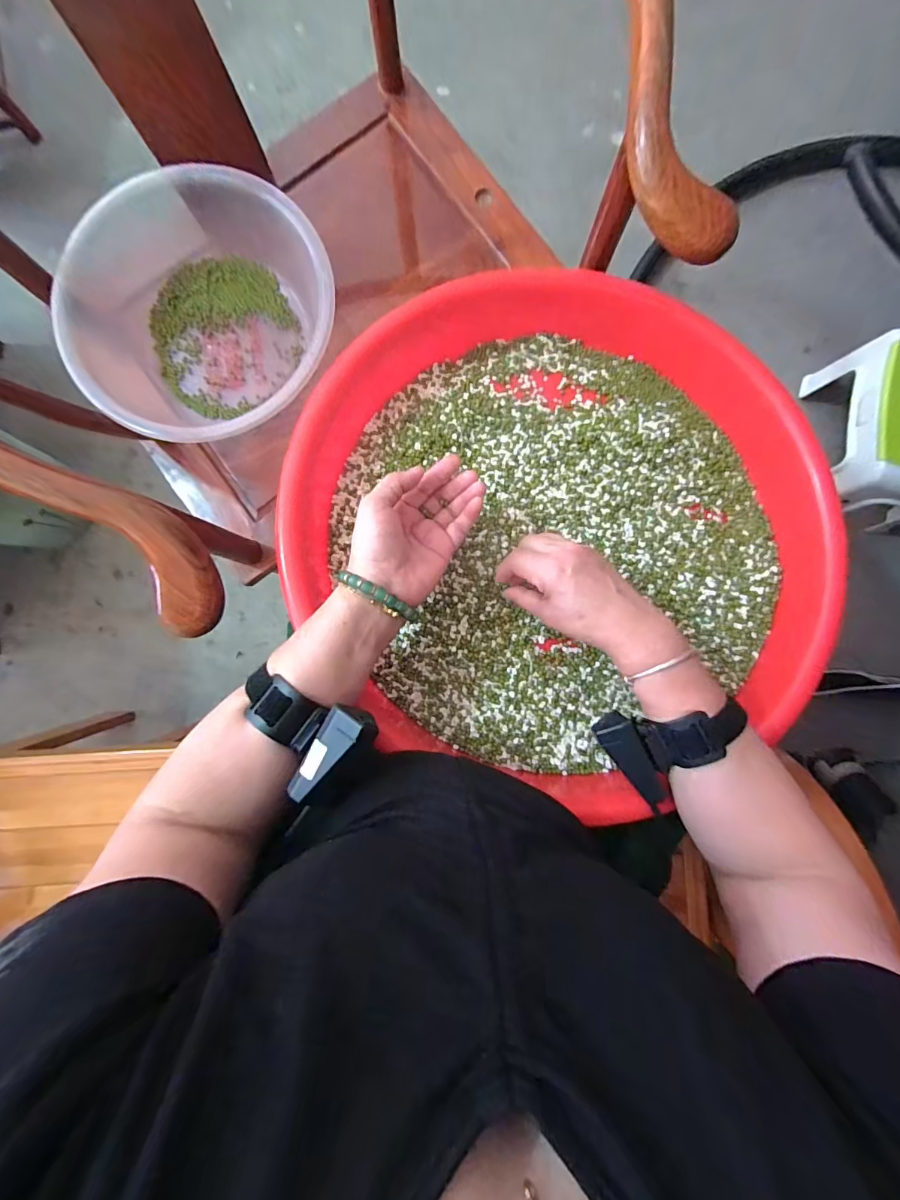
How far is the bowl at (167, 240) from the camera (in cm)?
54.3
